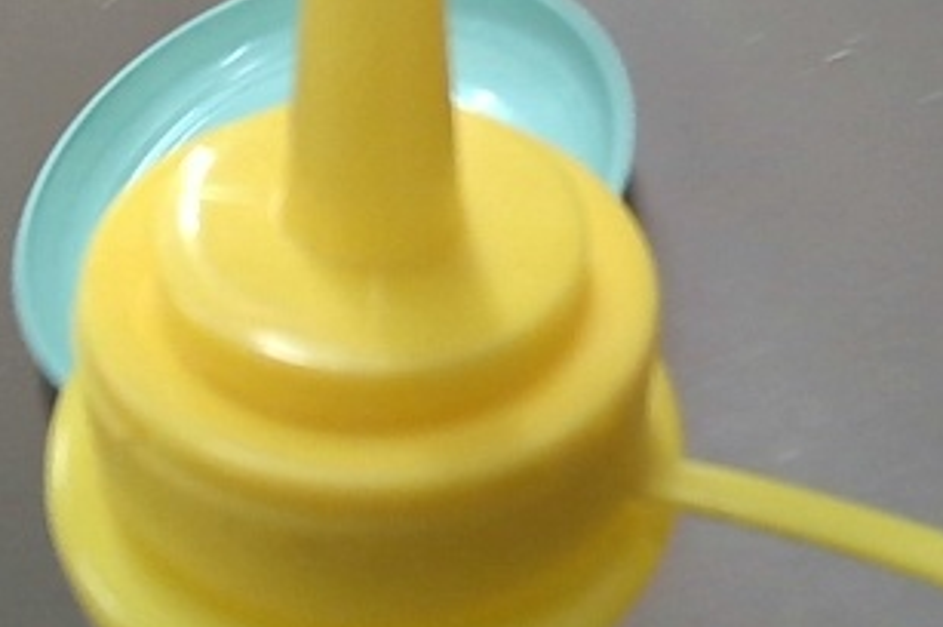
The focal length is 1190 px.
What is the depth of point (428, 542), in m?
0.069
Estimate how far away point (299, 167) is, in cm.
7.1
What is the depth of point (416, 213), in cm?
6.9
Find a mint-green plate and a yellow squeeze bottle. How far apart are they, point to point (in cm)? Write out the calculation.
Mint-green plate: pixel (536, 66), depth ~ 39.8 cm
Yellow squeeze bottle: pixel (363, 441), depth ~ 6.7 cm
Difference in the image plane ~ 7.7 cm
Depth difference = 39.8 - 6.7 = 33.1 cm
Straight-line distance = sqrt(difference in the image plane**2 + depth difference**2) = sqrt(7.7**2 + 33.1**2) = 34.0 cm
